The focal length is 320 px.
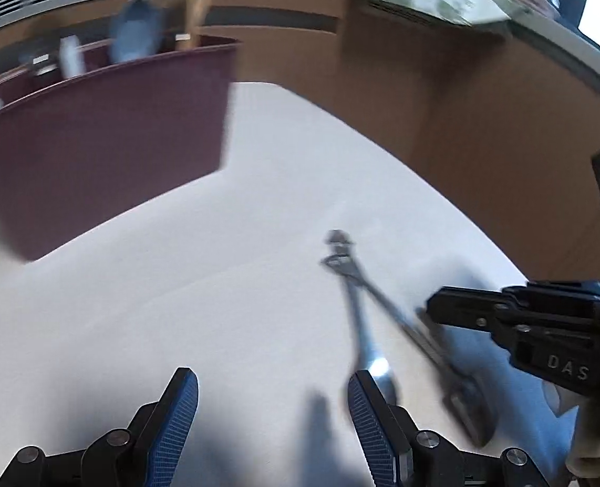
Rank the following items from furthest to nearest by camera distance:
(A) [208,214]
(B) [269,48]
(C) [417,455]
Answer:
1. (B) [269,48]
2. (A) [208,214]
3. (C) [417,455]

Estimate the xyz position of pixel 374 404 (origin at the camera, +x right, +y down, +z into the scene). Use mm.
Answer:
(23, 47, 85)

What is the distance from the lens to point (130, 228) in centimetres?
18.8

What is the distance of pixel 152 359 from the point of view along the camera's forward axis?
0.434 ft

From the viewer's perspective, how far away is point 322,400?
0.450 feet

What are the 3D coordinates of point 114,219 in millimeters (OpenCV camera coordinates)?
(-122, -20, 191)

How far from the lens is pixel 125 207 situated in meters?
0.198

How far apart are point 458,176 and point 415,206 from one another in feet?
2.088

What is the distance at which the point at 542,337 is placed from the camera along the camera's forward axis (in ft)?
0.338

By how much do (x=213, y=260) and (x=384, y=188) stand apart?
0.167 m

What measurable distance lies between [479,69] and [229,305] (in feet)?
2.676

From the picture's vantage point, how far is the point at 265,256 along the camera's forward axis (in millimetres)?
192

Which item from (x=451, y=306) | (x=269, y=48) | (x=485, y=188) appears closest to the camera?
(x=451, y=306)

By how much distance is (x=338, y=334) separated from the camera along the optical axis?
16.5 cm

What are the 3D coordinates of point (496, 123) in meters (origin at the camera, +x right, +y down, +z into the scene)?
(0.481, -0.309, 0.648)

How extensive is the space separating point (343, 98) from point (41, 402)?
0.614m

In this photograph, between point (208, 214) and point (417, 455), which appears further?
point (208, 214)

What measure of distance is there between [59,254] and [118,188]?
57 millimetres

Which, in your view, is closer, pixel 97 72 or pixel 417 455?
pixel 417 455

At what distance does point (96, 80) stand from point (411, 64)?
670 mm

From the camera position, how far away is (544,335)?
103 mm

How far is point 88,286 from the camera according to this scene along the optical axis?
15.1 cm
